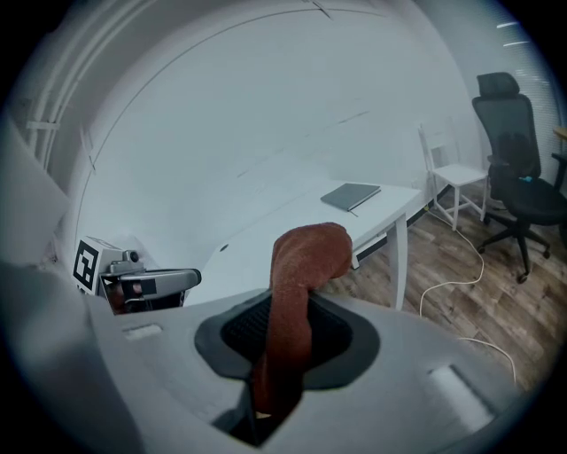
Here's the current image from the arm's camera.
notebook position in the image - (352,196)
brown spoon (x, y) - brown spoon not found
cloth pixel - (303,267)
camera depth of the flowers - not found
